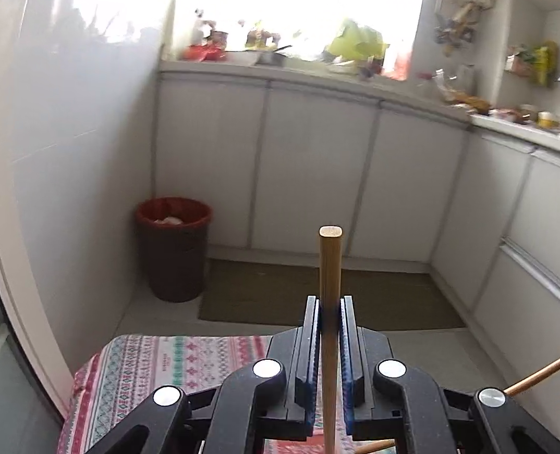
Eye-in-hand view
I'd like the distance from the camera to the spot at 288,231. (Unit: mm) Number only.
1253
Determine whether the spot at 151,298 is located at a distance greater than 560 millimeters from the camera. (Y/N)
Y
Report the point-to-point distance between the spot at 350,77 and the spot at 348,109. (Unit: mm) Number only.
446
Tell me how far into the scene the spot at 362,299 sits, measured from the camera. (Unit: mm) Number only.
1181
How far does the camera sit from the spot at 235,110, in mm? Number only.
1047
